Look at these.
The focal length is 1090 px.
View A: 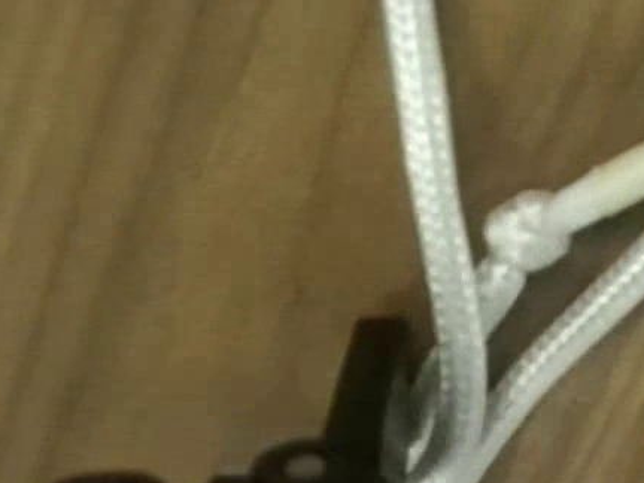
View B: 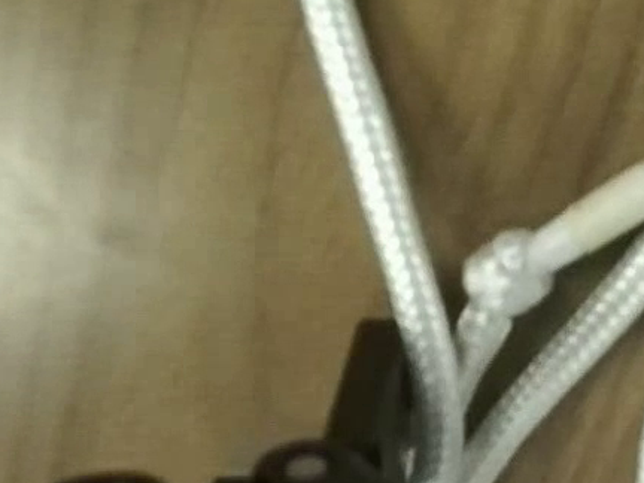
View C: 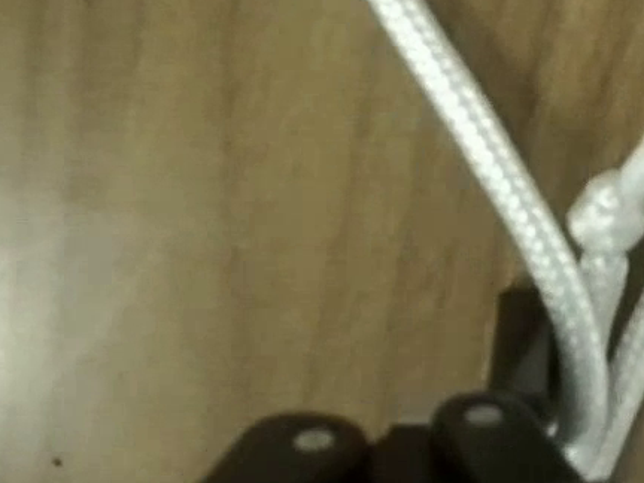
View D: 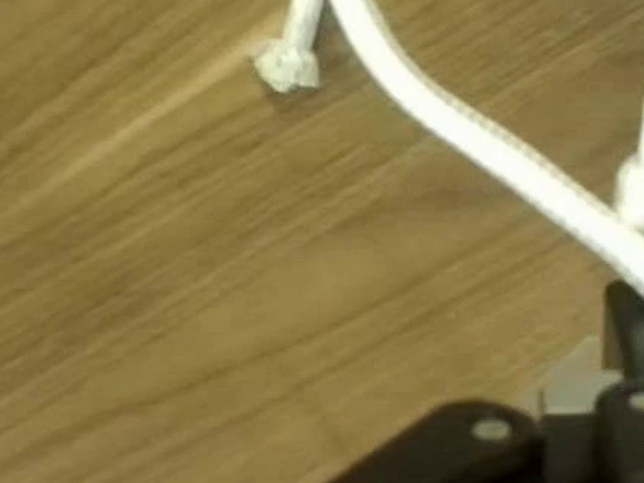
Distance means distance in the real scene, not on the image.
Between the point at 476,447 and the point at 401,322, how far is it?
about 35.5 cm
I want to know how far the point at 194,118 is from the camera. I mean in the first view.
about 14.9 cm
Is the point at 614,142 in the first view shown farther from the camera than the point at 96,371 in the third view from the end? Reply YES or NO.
NO
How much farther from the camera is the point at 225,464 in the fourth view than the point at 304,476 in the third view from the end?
38.9 cm
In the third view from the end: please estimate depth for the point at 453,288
about 15.8 cm
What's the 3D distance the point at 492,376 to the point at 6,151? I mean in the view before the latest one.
about 8.1 cm
